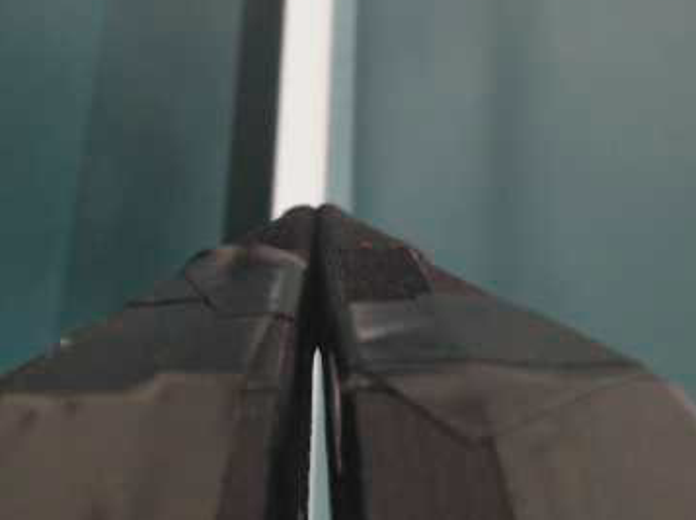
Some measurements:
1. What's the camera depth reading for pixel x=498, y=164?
16.2 inches
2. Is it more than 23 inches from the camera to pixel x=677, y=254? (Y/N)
N
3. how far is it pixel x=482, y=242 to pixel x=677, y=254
2.5 inches
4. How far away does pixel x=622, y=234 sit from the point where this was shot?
16.0 inches
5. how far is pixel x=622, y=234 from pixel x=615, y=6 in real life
3.6 inches
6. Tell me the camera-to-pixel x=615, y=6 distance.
17.5 inches
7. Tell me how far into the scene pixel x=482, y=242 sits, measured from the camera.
15.7 inches
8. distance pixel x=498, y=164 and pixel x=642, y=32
3.2 inches
